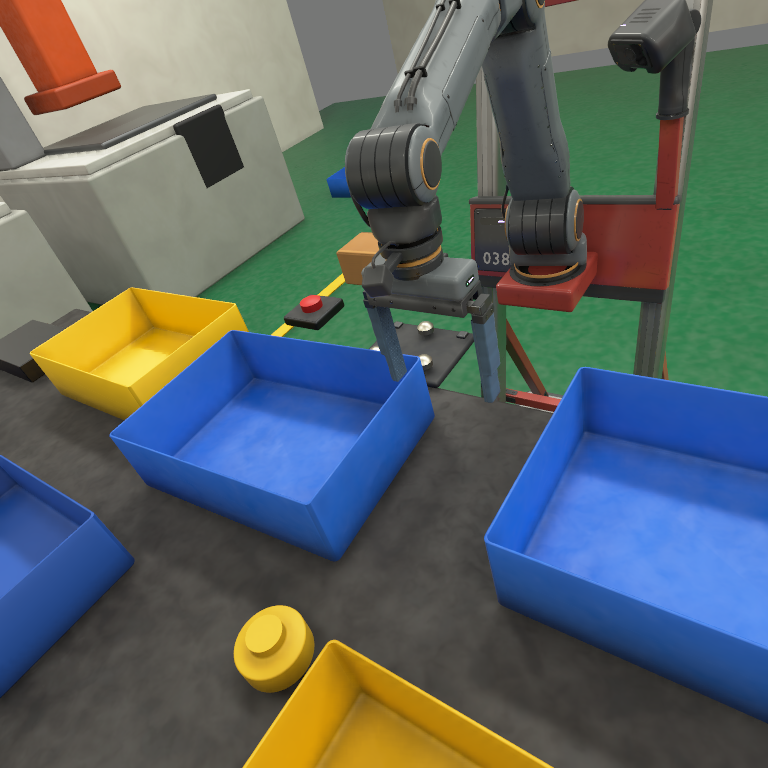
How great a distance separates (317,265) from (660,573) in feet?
10.552

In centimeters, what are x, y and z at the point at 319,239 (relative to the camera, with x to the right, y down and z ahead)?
(-46.7, -104.7, 399.0)

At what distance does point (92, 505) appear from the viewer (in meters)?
1.077

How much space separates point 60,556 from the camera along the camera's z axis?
82.3 cm

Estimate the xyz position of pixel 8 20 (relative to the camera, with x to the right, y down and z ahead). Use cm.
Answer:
(-230.5, -223.2, 338.2)

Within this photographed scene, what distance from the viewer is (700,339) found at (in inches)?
85.67

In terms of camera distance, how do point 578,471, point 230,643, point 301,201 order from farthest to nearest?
1. point 301,201
2. point 578,471
3. point 230,643

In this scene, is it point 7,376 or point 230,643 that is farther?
point 7,376

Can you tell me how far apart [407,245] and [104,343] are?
1.244 meters

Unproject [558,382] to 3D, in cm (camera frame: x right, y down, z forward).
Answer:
(69.2, -0.6, 218.5)

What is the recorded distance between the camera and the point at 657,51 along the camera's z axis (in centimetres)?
82.1

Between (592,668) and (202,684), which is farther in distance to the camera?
(202,684)

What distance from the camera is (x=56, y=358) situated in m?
1.429

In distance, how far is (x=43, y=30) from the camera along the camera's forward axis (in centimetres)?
338.8

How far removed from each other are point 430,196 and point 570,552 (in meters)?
0.506

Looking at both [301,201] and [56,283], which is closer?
[56,283]

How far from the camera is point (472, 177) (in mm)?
4206

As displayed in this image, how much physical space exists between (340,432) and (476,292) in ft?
1.720

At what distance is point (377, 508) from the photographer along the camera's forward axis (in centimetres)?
89.5

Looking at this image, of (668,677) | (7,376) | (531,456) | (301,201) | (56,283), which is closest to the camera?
(668,677)

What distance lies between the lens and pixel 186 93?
5.305 meters

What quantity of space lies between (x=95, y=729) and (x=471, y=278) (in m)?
0.749

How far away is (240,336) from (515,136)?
675mm
